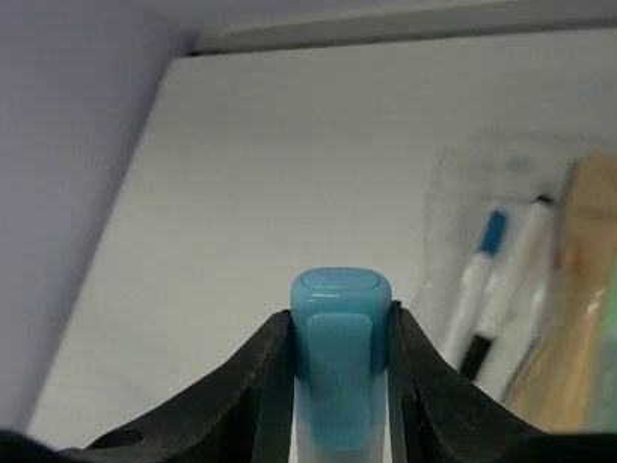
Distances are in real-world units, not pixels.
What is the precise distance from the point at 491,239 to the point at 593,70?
0.130m

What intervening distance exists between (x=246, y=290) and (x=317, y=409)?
1.229ft

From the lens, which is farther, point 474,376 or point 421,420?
point 474,376

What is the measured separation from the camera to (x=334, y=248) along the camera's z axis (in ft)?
1.525

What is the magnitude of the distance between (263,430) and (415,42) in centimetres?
44.2

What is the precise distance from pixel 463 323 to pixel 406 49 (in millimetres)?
242

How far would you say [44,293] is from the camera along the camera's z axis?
665mm

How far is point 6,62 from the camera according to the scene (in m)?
0.606

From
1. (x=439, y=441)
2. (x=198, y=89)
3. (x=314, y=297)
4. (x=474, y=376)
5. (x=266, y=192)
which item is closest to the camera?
(x=439, y=441)

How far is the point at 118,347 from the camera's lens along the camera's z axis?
0.613 metres

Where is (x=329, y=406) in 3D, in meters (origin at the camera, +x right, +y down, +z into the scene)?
(0.005, 0.042, 0.144)

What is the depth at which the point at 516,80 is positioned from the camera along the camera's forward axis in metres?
0.406

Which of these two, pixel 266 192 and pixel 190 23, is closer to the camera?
pixel 266 192

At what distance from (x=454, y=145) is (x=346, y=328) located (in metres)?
0.314

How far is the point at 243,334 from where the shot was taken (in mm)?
500

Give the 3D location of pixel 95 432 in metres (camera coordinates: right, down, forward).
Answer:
(-0.204, 0.194, 0.588)

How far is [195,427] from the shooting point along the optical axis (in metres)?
0.079

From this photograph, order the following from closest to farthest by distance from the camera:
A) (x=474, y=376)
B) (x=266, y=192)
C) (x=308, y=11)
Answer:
(x=474, y=376), (x=266, y=192), (x=308, y=11)

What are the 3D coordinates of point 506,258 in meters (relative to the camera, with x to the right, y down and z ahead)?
(0.120, 0.016, 0.353)

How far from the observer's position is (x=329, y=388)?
14.2 cm

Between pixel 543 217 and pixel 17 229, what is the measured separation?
1.725ft

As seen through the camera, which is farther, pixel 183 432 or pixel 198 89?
pixel 198 89

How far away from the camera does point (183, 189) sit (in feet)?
2.079
